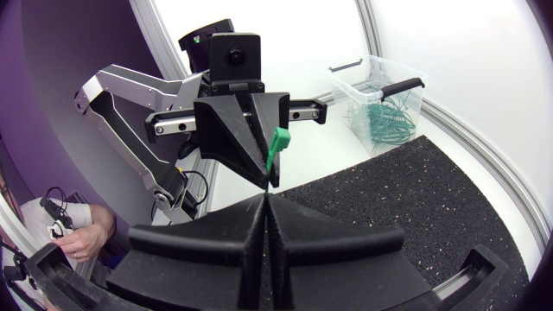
[request] Identify whichever of the surface at (407, 19) and the surface at (378, 29) lies farther from the camera.
[reply] The surface at (378, 29).
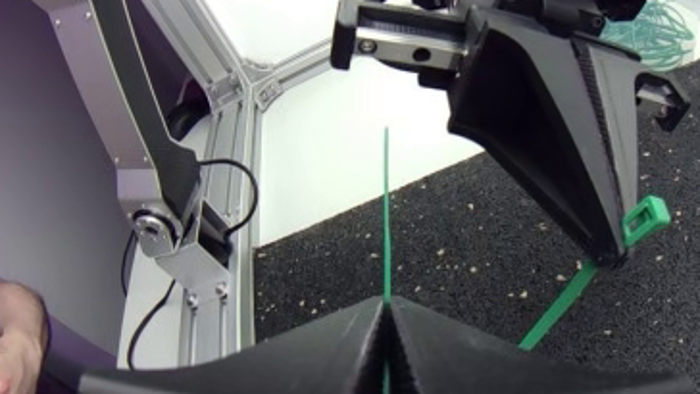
[request] Identify whichever of the surface at (195, 127) and the surface at (470, 116) lies farther from the camera.
[reply] The surface at (195, 127).
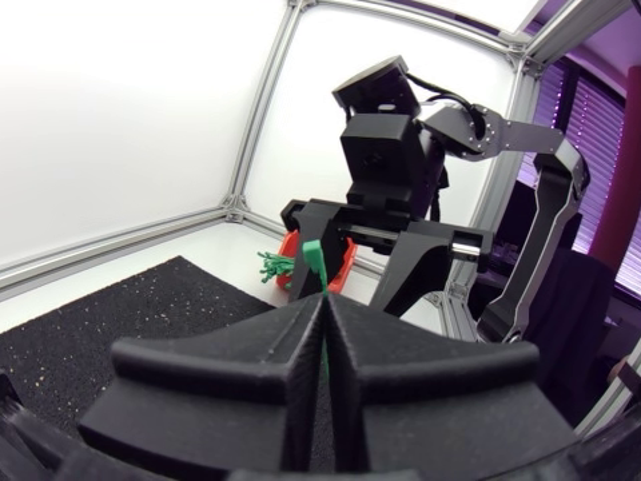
[request] Identify whichever of the surface at (337, 249) and the surface at (154, 310) lies farther from the camera.
[reply] The surface at (154, 310).
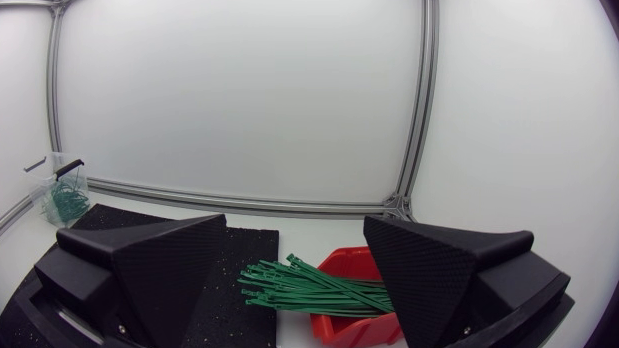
[request] Identify whichever of the surface at (292, 225) and the surface at (442, 139) lies farther from the camera.
[reply] The surface at (292, 225).
